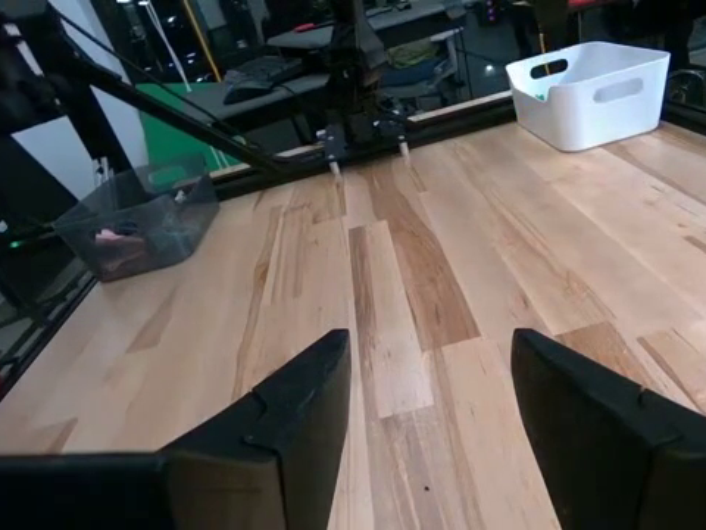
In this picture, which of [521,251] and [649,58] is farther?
[649,58]

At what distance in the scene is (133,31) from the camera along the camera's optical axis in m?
3.657

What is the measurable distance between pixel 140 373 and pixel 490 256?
31.2cm

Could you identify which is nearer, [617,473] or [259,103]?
[617,473]

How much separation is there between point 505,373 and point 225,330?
0.817 feet

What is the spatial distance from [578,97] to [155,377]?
1.656 ft

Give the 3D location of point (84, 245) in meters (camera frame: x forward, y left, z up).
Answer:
(0.574, 0.309, 0.023)

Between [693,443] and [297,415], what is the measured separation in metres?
0.051

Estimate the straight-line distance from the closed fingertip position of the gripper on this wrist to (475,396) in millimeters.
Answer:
193

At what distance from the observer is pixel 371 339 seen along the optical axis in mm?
359

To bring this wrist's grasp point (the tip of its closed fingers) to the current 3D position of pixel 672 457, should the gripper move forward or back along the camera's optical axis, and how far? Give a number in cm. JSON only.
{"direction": "back", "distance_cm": 5.5}

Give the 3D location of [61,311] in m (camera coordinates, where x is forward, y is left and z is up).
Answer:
(0.558, 0.326, -0.052)

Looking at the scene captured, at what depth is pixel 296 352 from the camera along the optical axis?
0.372 meters

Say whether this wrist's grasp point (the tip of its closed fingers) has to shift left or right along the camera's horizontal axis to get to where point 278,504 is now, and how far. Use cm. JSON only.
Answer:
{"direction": "left", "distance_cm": 2.9}

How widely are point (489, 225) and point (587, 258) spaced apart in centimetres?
11.0

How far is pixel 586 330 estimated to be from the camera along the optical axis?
0.300m

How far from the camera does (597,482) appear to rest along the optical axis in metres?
0.068

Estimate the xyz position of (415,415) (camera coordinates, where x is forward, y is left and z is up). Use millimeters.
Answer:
(284, -38, -91)

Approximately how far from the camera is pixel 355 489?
0.254 meters

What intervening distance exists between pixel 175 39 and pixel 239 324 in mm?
3873

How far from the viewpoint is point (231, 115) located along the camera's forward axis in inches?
41.82

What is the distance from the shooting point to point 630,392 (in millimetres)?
70

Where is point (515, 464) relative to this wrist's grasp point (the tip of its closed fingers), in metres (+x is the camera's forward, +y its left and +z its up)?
(0.129, -0.064, -0.084)

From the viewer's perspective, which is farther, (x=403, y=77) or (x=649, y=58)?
(x=403, y=77)

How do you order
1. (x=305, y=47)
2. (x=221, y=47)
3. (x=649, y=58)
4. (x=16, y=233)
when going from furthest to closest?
(x=221, y=47)
(x=305, y=47)
(x=16, y=233)
(x=649, y=58)

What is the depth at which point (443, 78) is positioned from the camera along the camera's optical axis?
10.310ft

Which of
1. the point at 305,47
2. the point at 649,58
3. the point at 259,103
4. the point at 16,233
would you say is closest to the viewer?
the point at 649,58
